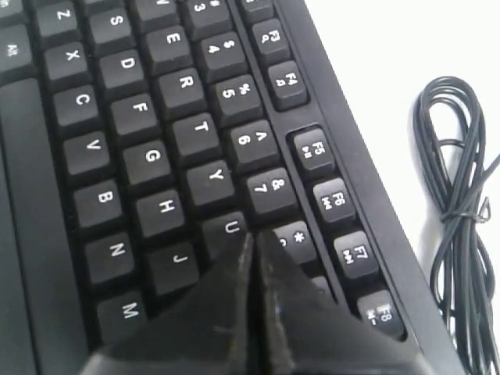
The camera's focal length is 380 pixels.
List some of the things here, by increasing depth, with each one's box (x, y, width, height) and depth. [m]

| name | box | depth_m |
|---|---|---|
| coiled black cable | [413, 77, 87, 298] | 0.132 |
| black keyboard | [0, 0, 461, 375] | 0.135 |

